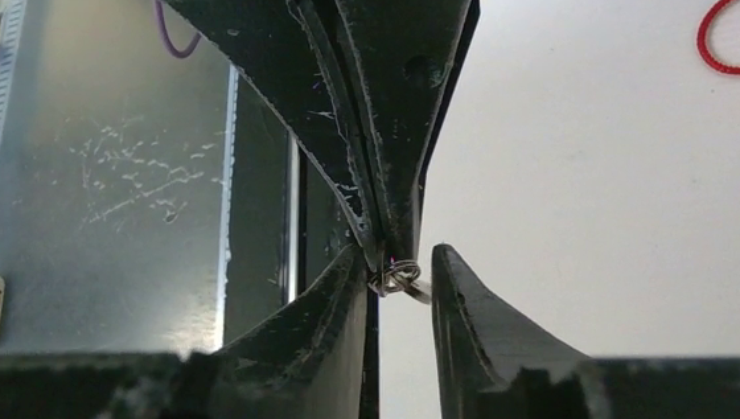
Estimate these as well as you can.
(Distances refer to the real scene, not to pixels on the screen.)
Query: How far are point (x=81, y=64) and point (x=434, y=50) from each other?
Result: Taking depth into account, point (x=81, y=64) and point (x=434, y=50) are 684 mm apart.
Query: Distance, point (x=685, y=299) to point (x=279, y=33)?
Result: Measured point to point, point (x=685, y=299) and point (x=279, y=33) are 351 mm apart.
Query: Please report the distance between the lens and point (x=303, y=98).
Result: From the look of it, point (x=303, y=98) is 107 mm from the camera.
Query: How far does the camera sit from point (x=81, y=64)?
Result: Seen from the camera, point (x=81, y=64) lies at a depth of 666 mm.
Query: For this image, is point (x=434, y=50) less than 71 mm away from the camera?
Result: Nope.
Query: Point (x=685, y=299): how much farther than point (x=279, y=33)?
Result: Seen from the camera, point (x=685, y=299) lies further off than point (x=279, y=33) by about 264 mm.
Query: Point (x=485, y=70) — depth?
Result: From the lens, point (x=485, y=70) is about 450 mm away.
